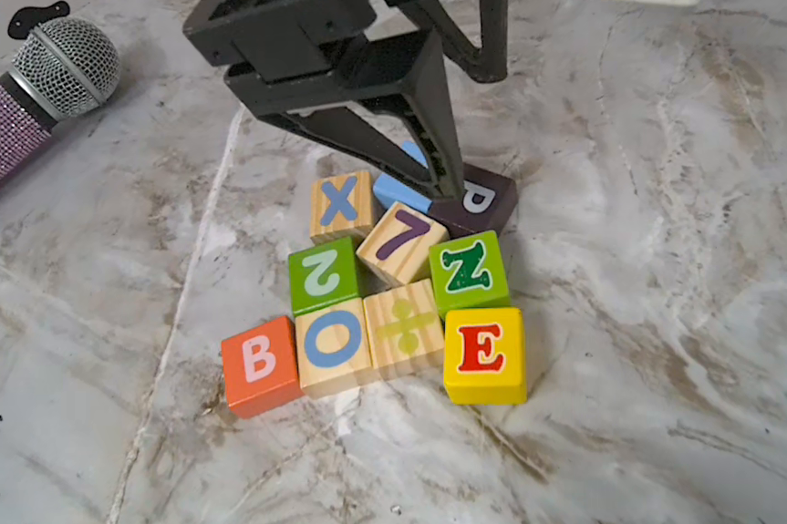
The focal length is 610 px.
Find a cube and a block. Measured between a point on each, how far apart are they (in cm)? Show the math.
Cube: pixel (322, 270), depth ≈ 26.2 cm
Block: pixel (485, 334), depth ≈ 22.6 cm
Gap across the image ≈ 6.9 cm
Depth gap = 26.2 − 22.6 = 3.6 cm
Distance = √(gap across the image² + depth gap²) = √(6.9² + 3.6²) = 7.8 cm
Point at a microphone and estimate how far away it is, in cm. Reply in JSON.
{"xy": [60, 76], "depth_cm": 34.1}
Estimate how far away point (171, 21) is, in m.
0.409
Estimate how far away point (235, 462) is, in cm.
24.2
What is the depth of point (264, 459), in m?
0.240
